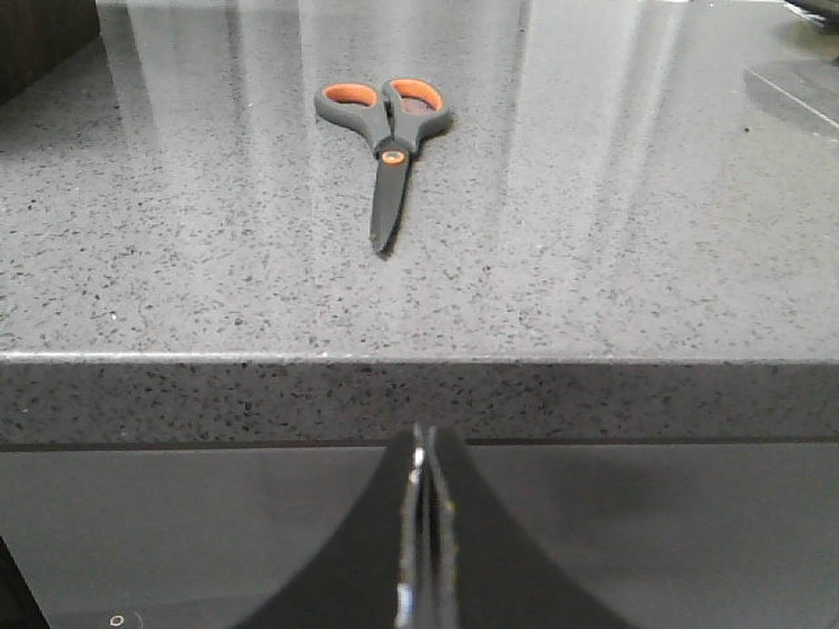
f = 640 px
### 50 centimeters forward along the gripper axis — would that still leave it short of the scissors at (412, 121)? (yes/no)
No.

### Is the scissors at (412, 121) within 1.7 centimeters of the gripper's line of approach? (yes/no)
No.

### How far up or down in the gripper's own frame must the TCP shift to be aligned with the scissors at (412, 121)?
Up by 3.9 centimeters.

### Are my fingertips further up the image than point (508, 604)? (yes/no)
Yes.

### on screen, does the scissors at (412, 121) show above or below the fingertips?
Above.

